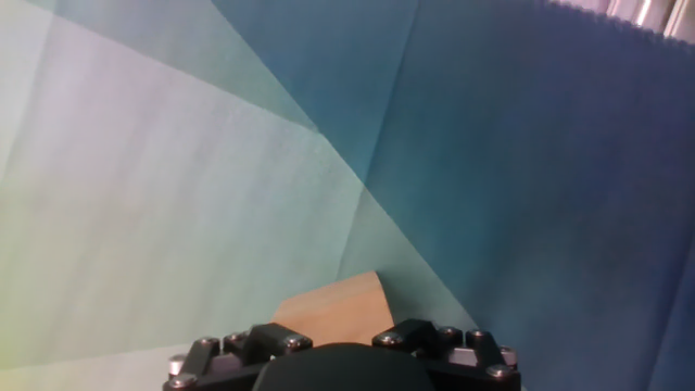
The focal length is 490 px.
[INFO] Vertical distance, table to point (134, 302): 0.0 centimeters
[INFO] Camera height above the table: 29.9 centimeters
